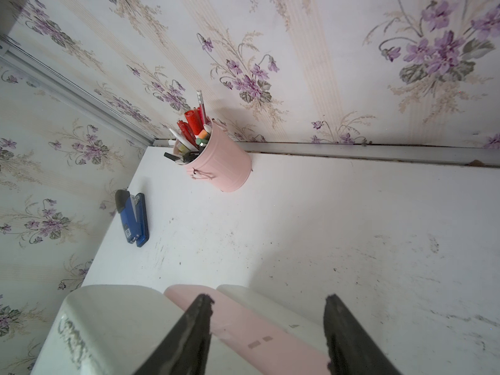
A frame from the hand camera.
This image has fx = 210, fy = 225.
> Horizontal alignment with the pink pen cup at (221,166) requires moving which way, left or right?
Left for the pink pen cup at (221,166).
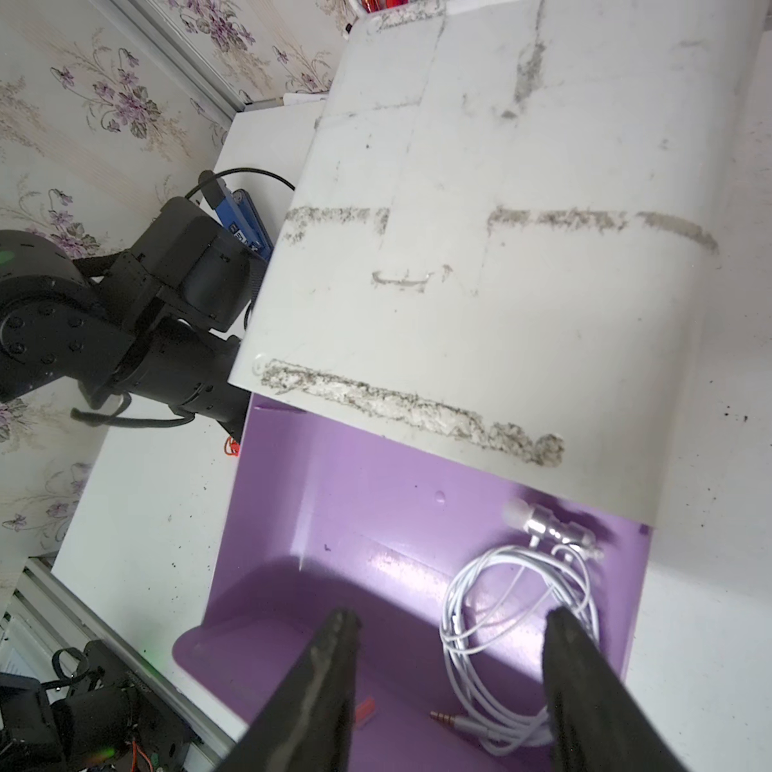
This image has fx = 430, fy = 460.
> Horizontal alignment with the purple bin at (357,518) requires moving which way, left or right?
Left for the purple bin at (357,518).
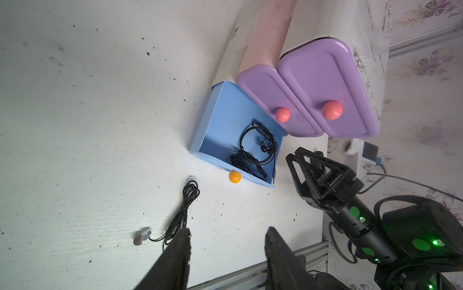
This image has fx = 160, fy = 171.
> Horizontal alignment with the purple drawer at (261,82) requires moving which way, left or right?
Right for the purple drawer at (261,82).
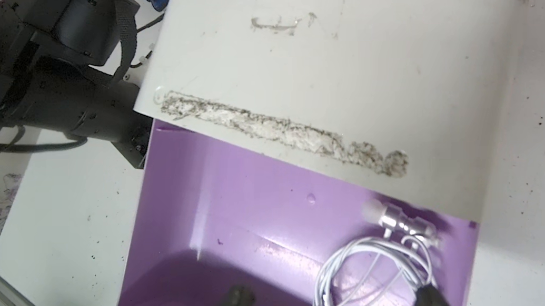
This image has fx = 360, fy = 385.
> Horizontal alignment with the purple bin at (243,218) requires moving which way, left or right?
Left for the purple bin at (243,218).
